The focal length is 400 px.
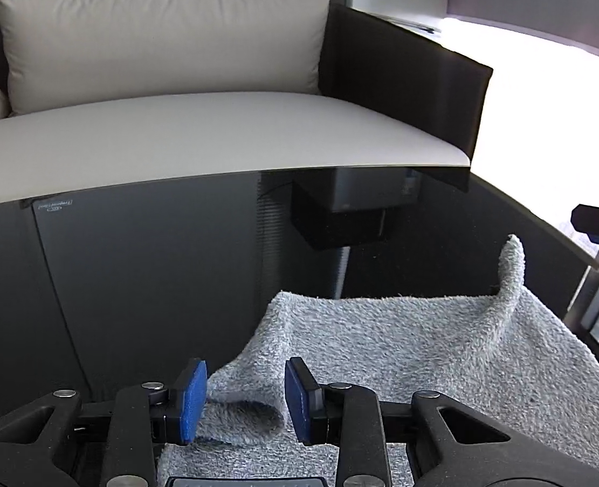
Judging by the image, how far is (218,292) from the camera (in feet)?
0.843

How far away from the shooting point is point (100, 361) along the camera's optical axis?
0.196 meters

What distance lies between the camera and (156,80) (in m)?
0.960

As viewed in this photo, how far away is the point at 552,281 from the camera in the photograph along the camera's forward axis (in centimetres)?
31.3

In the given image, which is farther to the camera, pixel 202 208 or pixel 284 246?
pixel 202 208

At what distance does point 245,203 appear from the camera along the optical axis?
36.6 centimetres

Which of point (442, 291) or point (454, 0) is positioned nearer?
point (442, 291)

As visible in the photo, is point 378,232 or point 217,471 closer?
point 217,471

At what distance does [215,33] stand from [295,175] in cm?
74.7

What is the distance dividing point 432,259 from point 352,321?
0.383 feet

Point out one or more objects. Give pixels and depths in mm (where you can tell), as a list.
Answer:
- black glass table (104,283)
- beige sofa (185,137): 646 mm
- grey fluffy towel (423,354): 219 mm

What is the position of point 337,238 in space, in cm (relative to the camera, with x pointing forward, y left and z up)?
(32.9, -3.1, 0.4)

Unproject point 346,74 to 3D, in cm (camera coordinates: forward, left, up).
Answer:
(120.6, -16.2, 53.9)

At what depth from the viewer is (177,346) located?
0.701 ft

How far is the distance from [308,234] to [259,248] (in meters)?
0.047

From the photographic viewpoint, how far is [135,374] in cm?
19.3

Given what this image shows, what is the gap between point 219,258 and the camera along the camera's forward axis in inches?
11.40

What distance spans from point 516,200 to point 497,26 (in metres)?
1.136
